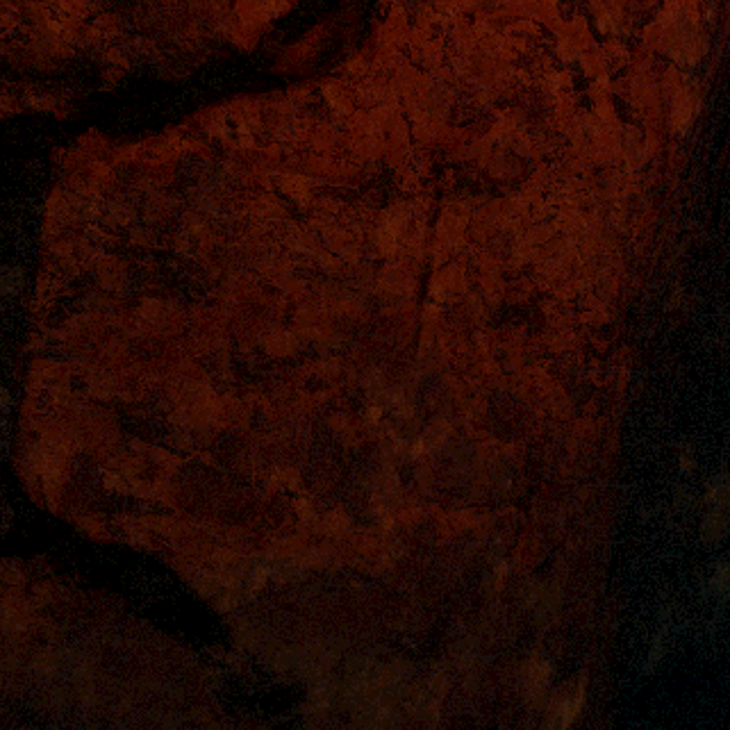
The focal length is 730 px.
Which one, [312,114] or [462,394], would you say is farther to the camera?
[462,394]

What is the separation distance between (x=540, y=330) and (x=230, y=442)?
0.61 metres

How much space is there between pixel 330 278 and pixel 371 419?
250mm

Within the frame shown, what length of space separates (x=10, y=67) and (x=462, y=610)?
3.67 ft

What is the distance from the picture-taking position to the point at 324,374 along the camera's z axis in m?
1.25

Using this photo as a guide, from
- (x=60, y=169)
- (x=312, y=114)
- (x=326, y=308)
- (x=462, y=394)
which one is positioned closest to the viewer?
(x=60, y=169)

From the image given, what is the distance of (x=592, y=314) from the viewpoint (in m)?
1.45

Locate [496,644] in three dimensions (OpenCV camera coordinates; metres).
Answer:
(0.23, 0.46, 1.33)

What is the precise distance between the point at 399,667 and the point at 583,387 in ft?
1.98

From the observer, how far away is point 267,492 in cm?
122

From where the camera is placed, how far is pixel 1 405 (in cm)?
114

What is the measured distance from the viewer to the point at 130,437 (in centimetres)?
118

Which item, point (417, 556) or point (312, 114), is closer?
point (312, 114)

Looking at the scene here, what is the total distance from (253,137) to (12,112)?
1.15 ft

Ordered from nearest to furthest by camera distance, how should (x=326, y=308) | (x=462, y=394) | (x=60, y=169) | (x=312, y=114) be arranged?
1. (x=60, y=169)
2. (x=312, y=114)
3. (x=326, y=308)
4. (x=462, y=394)

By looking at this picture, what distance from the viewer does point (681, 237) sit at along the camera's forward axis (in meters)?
1.98

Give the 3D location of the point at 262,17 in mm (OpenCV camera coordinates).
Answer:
(-166, -559, 1104)

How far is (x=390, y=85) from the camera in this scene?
1.20 m

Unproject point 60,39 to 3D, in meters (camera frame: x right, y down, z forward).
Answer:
(-0.46, -0.49, 1.05)

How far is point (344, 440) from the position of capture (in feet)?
4.13

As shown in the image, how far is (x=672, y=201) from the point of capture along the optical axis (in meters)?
1.67

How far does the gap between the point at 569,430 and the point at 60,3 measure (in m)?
1.15
